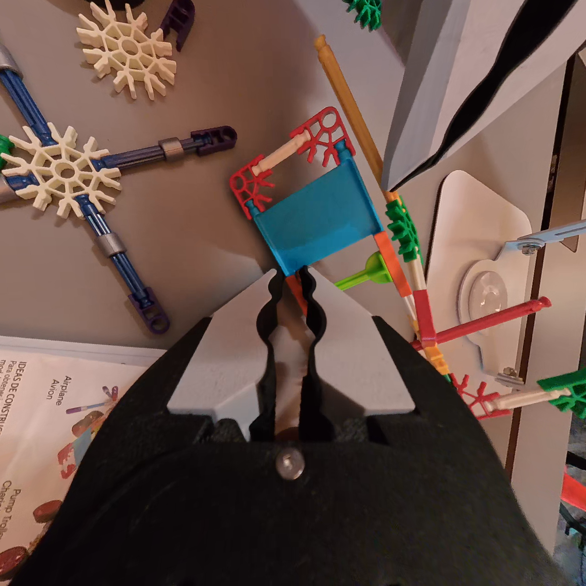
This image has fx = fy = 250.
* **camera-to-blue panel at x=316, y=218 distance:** 13 cm.
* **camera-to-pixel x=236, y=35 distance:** 14 cm.
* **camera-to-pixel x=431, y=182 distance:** 21 cm.
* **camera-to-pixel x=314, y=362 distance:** 8 cm.
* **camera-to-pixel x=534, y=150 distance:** 29 cm.
